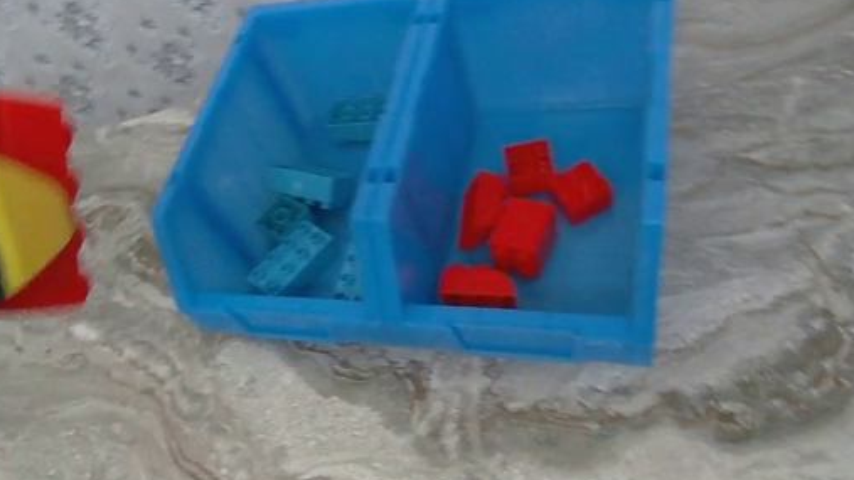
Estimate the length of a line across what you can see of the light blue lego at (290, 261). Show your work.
Physical span ≈ 3.7 cm
Edges: (277, 247), (311, 282)
Span in the image = √((311 - 277)² + (282 - 247)²) = 49 px
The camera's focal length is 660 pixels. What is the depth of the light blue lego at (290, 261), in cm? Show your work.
Distance from the camera = focal length · physical span / span in the image = 660 · 3.7 / 49 = 49.8 cm
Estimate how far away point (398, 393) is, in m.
0.432
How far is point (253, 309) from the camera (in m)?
0.431
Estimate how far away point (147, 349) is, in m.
0.514
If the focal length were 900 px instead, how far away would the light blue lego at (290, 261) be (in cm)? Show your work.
Distance from the camera = focal length · physical span / span in the image = 900 · 3.7 / 49 = 68.0 cm
